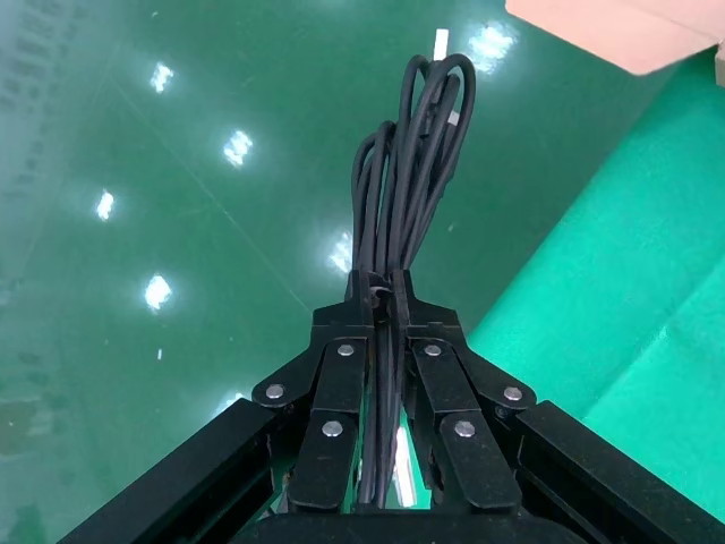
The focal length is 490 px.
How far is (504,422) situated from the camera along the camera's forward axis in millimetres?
104

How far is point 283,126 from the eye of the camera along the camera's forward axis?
59.2 cm

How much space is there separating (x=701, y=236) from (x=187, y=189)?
1.939 ft

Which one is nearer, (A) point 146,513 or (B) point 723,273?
(A) point 146,513

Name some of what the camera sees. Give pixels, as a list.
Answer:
- data cable [404,187]

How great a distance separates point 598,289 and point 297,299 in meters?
0.301

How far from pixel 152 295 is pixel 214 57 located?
34.5cm

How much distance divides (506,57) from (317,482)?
468 mm

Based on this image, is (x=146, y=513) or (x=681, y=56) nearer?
(x=146, y=513)

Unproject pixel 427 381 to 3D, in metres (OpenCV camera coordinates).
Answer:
(0.014, 0.024, 0.110)

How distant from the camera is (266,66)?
61.9cm

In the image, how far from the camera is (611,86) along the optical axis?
0.413 metres

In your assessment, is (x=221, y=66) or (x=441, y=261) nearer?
(x=441, y=261)

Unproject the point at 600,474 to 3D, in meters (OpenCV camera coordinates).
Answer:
(0.041, 0.035, 0.085)

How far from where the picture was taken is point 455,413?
9.9 cm

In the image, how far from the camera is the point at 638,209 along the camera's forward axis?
1.309ft

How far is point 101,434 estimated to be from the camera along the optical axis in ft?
2.441

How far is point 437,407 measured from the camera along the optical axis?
101 mm
